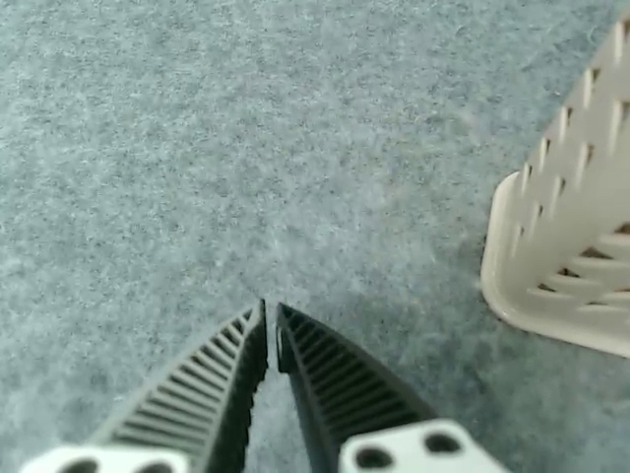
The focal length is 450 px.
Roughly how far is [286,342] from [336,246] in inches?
3.33

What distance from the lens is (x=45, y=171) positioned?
208 millimetres

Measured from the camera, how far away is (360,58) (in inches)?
8.64

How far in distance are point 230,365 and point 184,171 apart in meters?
0.127

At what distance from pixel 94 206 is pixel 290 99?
4.07 inches

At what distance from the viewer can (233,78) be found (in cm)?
21.8

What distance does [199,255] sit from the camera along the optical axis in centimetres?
19.5

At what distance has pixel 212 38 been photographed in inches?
8.84

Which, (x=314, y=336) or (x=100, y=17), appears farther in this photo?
(x=100, y=17)

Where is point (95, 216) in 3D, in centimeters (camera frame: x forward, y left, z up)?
(20.1, 9.4, 0.8)

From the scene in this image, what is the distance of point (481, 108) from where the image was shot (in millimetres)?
210

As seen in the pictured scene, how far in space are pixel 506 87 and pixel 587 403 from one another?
14.1cm

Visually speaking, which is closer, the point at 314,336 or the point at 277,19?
the point at 314,336

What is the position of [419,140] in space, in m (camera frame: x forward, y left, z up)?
(0.207, -0.053, 0.044)

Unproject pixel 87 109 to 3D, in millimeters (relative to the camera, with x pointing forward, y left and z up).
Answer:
(217, 105, 60)

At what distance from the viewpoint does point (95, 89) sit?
0.219 meters

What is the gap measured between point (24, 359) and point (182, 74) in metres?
0.145

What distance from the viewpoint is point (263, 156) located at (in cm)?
20.7

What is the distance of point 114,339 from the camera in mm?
187

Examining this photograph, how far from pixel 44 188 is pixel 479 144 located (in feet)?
0.656
